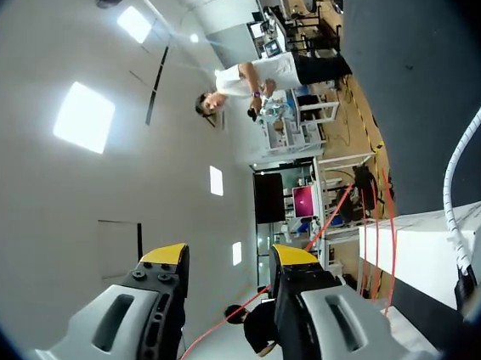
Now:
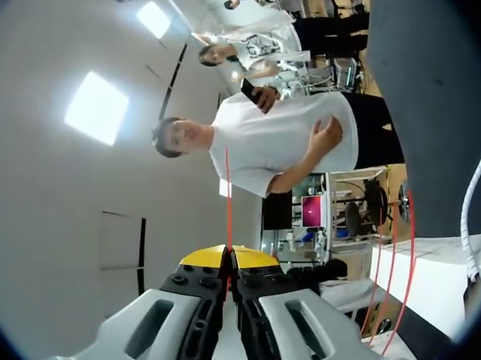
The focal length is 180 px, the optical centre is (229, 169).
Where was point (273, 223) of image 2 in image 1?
[266, 217]
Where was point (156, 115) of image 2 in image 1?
[143, 120]
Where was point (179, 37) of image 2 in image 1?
[160, 40]
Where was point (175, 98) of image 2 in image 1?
[160, 101]
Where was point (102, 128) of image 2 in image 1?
[91, 138]
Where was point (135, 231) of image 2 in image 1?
[132, 237]
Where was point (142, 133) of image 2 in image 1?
[130, 139]
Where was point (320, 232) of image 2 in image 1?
[314, 221]
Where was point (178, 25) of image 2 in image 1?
[158, 28]
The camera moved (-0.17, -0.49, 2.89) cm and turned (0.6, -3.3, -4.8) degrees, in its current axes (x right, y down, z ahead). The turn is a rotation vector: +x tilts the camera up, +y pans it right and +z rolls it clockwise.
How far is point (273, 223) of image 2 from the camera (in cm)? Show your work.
In image 1: (266, 217)
Lens distortion: small
With the camera's turn undone = (266, 217) rotated by (-0.6, 3.3, 4.8) degrees = (273, 223)
Disparity in x = 273 - 273 = 0 px, too small to triangulate
Estimated depth ≈ 203.3 cm
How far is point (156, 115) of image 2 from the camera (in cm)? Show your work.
In image 1: (143, 120)
Lens distortion: too large to triangulate
Estimated depth ≈ 213.7 cm
